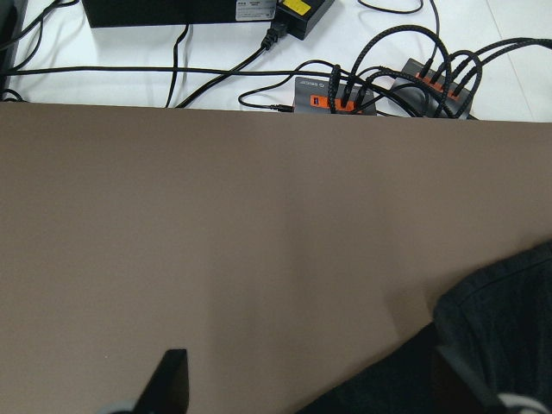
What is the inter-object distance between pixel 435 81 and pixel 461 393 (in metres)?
0.437

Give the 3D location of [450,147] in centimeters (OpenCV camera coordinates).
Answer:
(16.9, -6.0, 38.9)

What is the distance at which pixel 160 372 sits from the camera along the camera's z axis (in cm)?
11.8

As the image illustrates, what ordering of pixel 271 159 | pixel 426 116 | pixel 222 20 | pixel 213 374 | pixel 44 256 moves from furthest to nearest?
pixel 222 20
pixel 426 116
pixel 271 159
pixel 44 256
pixel 213 374

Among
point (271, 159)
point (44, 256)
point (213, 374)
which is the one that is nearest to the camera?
point (213, 374)

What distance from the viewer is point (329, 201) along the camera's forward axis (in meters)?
0.344

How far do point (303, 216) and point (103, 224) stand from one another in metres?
0.157

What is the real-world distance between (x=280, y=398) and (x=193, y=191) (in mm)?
170

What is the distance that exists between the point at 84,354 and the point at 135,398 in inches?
1.84

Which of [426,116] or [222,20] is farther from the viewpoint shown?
[222,20]

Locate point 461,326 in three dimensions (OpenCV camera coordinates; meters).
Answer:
(0.139, 0.088, 0.300)

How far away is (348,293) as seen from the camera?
1.012 feet

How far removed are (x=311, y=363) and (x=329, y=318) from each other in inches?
1.37

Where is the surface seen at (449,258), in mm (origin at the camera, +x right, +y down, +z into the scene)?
(145, 41, 336)

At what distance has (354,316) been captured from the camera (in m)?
0.300

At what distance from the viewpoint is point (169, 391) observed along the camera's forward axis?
11.2 centimetres

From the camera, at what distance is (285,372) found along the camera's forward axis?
274 millimetres

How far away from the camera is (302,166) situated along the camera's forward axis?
0.356 m

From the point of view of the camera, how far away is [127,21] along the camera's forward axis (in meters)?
0.470

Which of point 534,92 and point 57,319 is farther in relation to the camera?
point 534,92

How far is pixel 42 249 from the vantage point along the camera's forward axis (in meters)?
0.292

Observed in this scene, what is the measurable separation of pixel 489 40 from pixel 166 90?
43.7 cm

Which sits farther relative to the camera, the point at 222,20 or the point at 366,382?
the point at 222,20
